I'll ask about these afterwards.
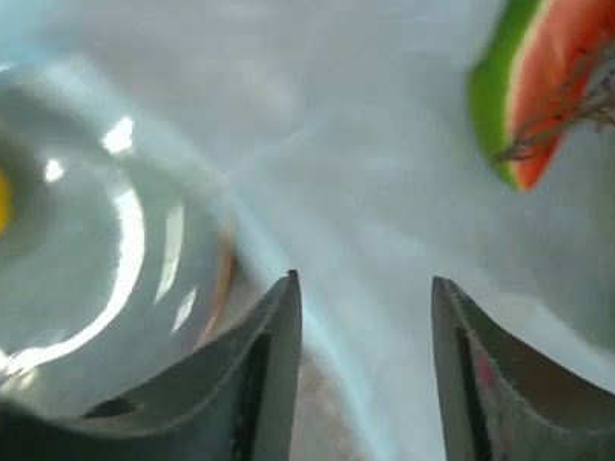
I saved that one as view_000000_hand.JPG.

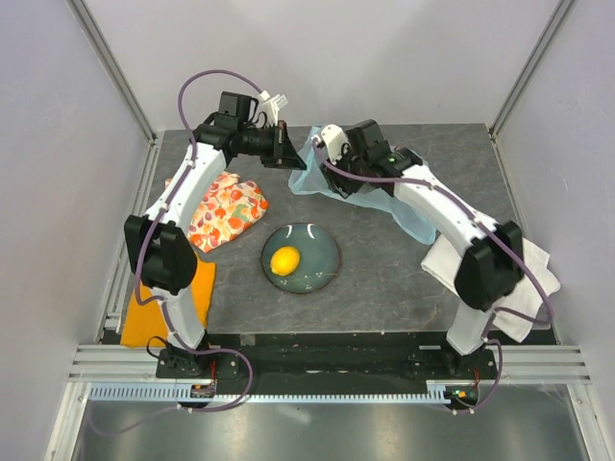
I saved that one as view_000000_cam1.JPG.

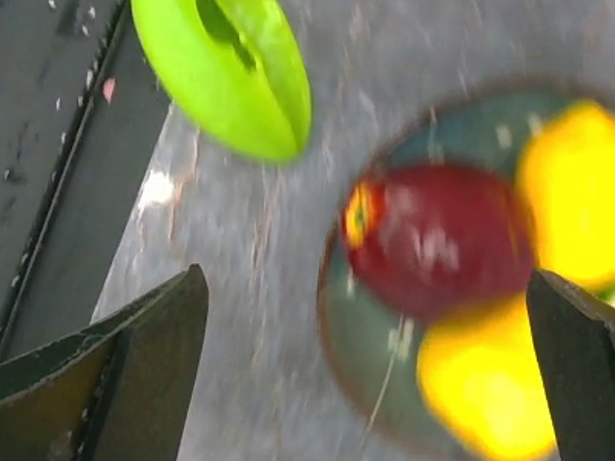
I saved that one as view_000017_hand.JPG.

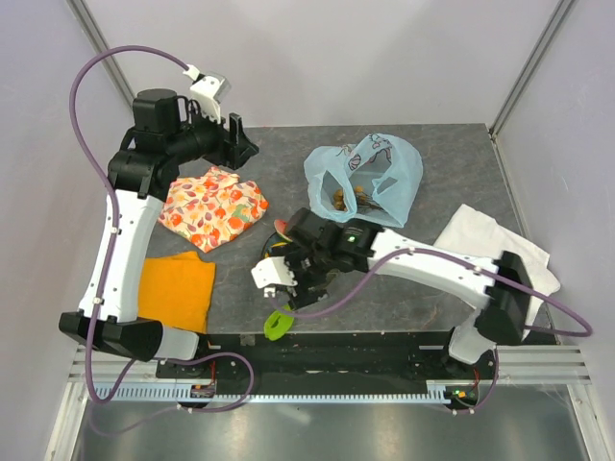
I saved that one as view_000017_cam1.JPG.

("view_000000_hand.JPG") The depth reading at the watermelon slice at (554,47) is 29.3 cm.
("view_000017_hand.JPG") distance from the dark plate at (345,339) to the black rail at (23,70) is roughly 19.3 cm
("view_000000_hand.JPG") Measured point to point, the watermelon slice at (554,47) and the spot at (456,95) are 5.6 cm apart.
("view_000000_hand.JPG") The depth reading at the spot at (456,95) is 31.9 cm.
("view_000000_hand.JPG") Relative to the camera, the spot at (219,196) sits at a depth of 31.4 cm.
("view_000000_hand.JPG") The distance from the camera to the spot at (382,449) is 34.1 cm.
